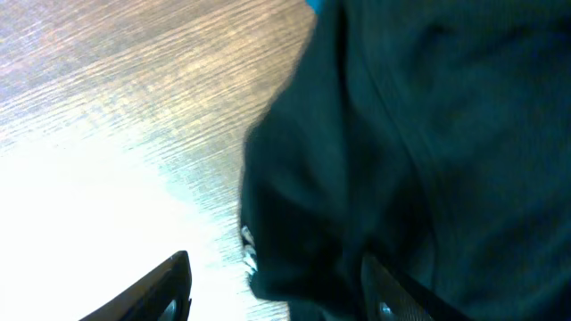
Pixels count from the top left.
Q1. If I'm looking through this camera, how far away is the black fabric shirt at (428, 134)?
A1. 12 cm

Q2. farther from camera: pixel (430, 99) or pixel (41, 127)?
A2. pixel (41, 127)

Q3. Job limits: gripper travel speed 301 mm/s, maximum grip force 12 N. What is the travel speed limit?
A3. 301 mm/s.

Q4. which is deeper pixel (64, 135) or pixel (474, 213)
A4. pixel (64, 135)

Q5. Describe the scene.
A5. A dark, crumpled piece of fabric lies on a light wooden surface with visible grain. Two dark gripper tips show at the bottom edge, and the left side of the surface is brightly lit.

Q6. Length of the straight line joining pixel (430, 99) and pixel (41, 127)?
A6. 20 cm

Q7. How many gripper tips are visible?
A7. Two.

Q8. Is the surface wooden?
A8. Yes, it looks like wood.

